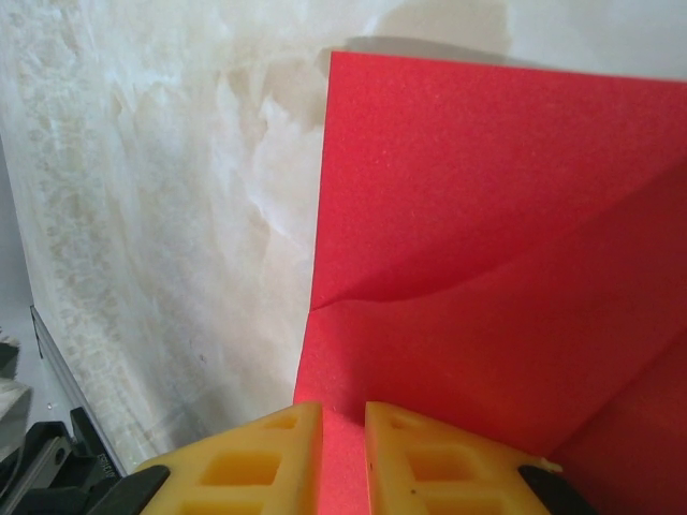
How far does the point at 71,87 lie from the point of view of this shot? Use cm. 21.4 cm.
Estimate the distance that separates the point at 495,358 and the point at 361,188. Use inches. 1.5 in.
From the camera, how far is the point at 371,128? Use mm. 76 mm.
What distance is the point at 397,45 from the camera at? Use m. 0.072 m.
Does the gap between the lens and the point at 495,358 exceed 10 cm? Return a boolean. False
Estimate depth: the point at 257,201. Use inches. 4.4 in.
